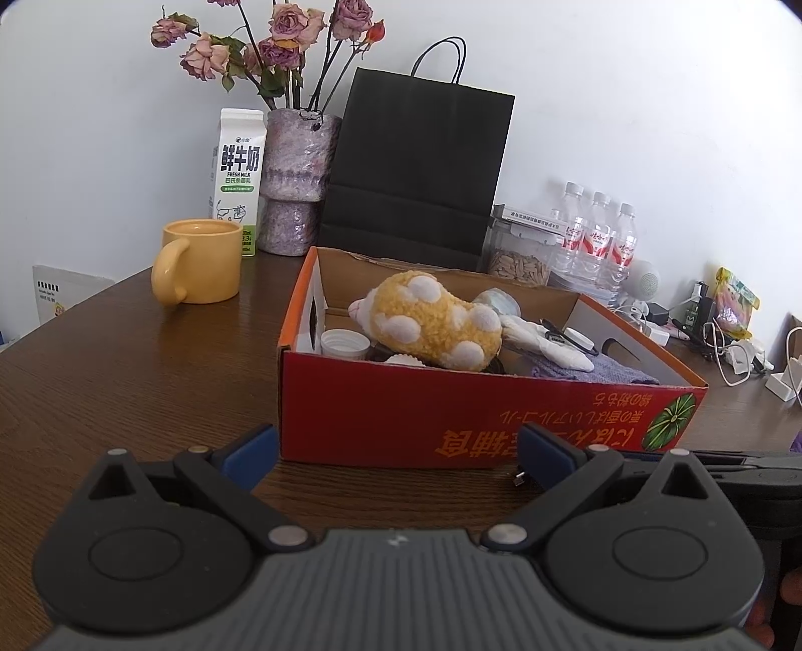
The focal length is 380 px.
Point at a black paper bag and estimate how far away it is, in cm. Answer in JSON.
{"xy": [416, 166], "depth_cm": 52.4}
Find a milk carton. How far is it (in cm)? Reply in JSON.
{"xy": [240, 147], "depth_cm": 46.4}
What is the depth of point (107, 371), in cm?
22.2
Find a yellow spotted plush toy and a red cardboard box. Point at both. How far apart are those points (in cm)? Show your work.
Yellow spotted plush toy: pixel (410, 313), depth ≈ 25.3 cm
Red cardboard box: pixel (344, 412), depth ≈ 18.1 cm
Offset across the image ≈ 6.4 cm
Depth offset = 25.3 - 18.1 = 7.2 cm
Distance = sqrt(offset across the image^2 + depth offset^2) = sqrt(6.4^2 + 7.2^2) = 9.6 cm
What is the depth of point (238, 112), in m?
0.458
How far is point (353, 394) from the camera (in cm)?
17.7
